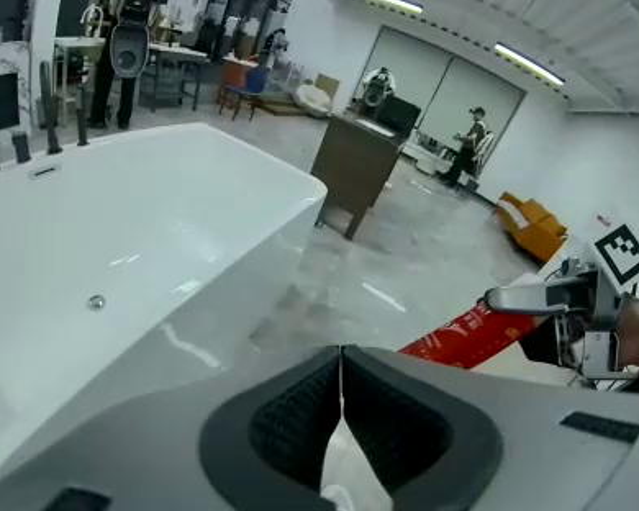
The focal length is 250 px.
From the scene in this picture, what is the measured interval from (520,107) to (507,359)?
180.15 inches

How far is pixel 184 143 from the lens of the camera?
0.852 meters

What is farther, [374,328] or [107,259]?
[374,328]

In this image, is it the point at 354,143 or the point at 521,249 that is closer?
the point at 354,143

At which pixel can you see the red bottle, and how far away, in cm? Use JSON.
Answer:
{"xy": [459, 336], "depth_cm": 22.8}

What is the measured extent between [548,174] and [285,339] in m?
5.289

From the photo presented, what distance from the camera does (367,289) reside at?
143.9cm

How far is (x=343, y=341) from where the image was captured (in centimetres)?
111.2

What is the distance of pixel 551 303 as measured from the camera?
182 mm

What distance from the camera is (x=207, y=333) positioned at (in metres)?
0.561

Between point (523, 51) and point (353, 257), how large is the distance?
4.166 metres

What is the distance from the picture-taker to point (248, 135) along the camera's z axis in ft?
9.014

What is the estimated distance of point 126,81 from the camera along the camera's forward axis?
5.212 feet

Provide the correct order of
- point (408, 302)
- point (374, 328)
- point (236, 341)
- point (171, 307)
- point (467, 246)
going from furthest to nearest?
1. point (467, 246)
2. point (408, 302)
3. point (374, 328)
4. point (236, 341)
5. point (171, 307)

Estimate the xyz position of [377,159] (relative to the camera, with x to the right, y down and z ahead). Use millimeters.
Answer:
(346, -572, 1385)

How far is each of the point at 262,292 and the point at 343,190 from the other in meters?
0.983

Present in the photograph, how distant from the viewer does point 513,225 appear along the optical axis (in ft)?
10.121

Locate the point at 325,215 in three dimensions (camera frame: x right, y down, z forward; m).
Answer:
(0.043, -0.312, 1.912)
